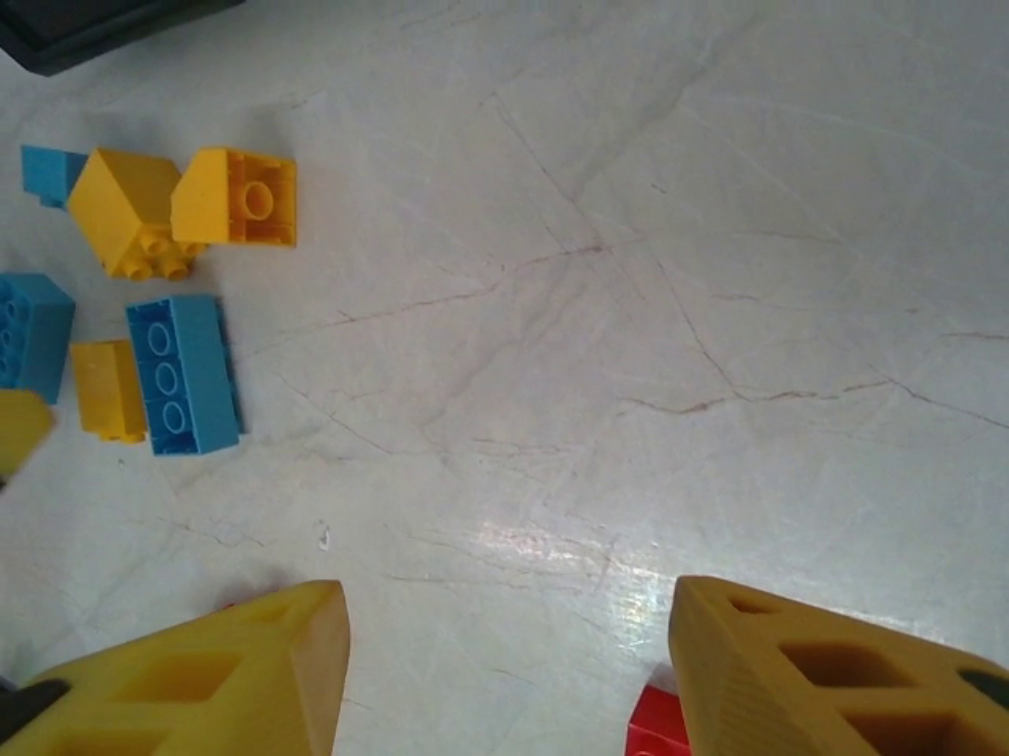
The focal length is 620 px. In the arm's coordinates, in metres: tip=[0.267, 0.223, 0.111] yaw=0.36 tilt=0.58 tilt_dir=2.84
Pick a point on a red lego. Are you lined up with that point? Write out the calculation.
Red lego: pixel (656, 728)
Where the gripper would land: (661, 462)
Error right in the picture ~ 0.003 m
Error up in the picture ~ -0.075 m
Picture right, in the arm's axes = (cos(yaw), sin(yaw)) = (cos(0.36), sin(0.36)) = (0.936, 0.352)
Picture up, in the arm's axes = (-sin(yaw), cos(yaw)) = (-0.352, 0.936)
Move = error right * picture right + error up * picture up = 0.003 * (0.936, 0.352) + (-0.075) * (-0.352, 0.936) = (0.029, -0.069) m
New position = tip + move = (0.267, 0.223) + (0.029, -0.069) = (0.296, 0.154) m
Distance to move = sqrt(0.029**2 + (-0.069)**2) = 0.075 m
Lined up (within 0.02 m)? 0.075 >= 0.02, so no
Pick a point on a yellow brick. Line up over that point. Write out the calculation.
Yellow brick: pixel (120, 197)
Where the gripper would land: (661, 462)
Error right in the picture ~ -0.195 m
Error up in the picture ~ 0.090 m
Picture right, in the arm's axes = (cos(yaw), sin(yaw)) = (cos(0.36), sin(0.36)) = (0.936, 0.352)
Picture up, in the arm's axes = (-sin(yaw), cos(yaw)) = (-0.352, 0.936)
Move = error right * picture right + error up * picture up = -0.195 * (0.936, 0.352) + 0.090 * (-0.352, 0.936) = (-0.214, 0.016) m
New position = tip + move = (0.267, 0.223) + (-0.214, 0.016) = (0.053, 0.239) m
Distance to move = sqrt((-0.214)**2 + 0.016**2) = 0.215 m
Lined up before the move (within 0.02 m)? 0.215 >= 0.02, so no
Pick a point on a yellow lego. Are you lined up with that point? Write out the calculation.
Yellow lego: pixel (232, 197)
Where the gripper would land: (661, 462)
Error right in the picture ~ -0.139 m
Error up in the picture ~ 0.085 m
Picture right, in the arm's axes = (cos(yaw), sin(yaw)) = (cos(0.36), sin(0.36)) = (0.936, 0.352)
Picture up, in the arm's axes = (-sin(yaw), cos(yaw)) = (-0.352, 0.936)
Move = error right * picture right + error up * picture up = -0.139 * (0.936, 0.352) + 0.085 * (-0.352, 0.936) = (-0.160, 0.031) m
New position = tip + move = (0.267, 0.223) + (-0.160, 0.031) = (0.107, 0.254) m
Distance to move = sqrt((-0.160)**2 + 0.031**2) = 0.163 m
Lined up (within 0.02 m)? 0.163 >= 0.02, so no
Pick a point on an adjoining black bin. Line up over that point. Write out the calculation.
Adjoining black bin: pixel (51, 35)
Where the gripper would land: (661, 462)
Error right in the picture ~ -0.223 m
Error up in the picture ~ 0.152 m
Picture right, in the arm's axes = (cos(yaw), sin(yaw)) = (cos(0.36), sin(0.36)) = (0.936, 0.352)
Picture up, in the arm's axes = (-sin(yaw), cos(yaw)) = (-0.352, 0.936)
Move = error right * picture right + error up * picture up = -0.223 * (0.936, 0.352) + 0.152 * (-0.352, 0.936) = (-0.262, 0.064) m
New position = tip + move = (0.267, 0.223) + (-0.262, 0.064) = (0.005, 0.287) m
Distance to move = sqrt((-0.262)**2 + 0.064**2) = 0.270 m
Lined up before the move (within 0.02 m)? 0.270 >= 0.02, so no
